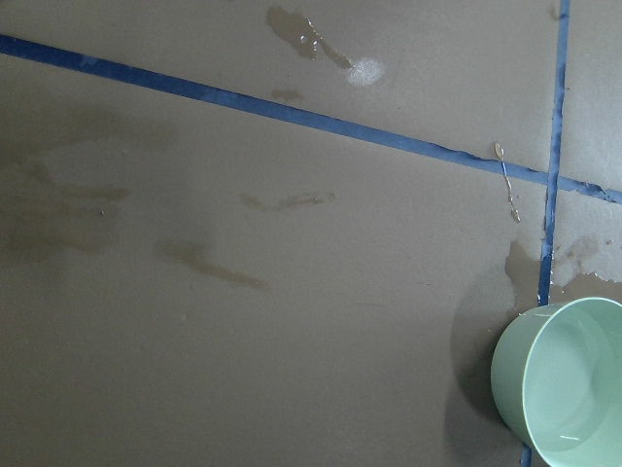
Question: Is it the spot at pixel <589, 67> or the spot at pixel <601, 299> that's closer to the camera?
Answer: The spot at pixel <601, 299>.

Question: Order the spot at pixel <400, 82> and the spot at pixel <112, 249> by distance to the camera: which is closest?
Answer: The spot at pixel <112, 249>.

Question: From this vantage point, how far off is the spot at pixel <396, 426>?
Answer: About 299 millimetres.

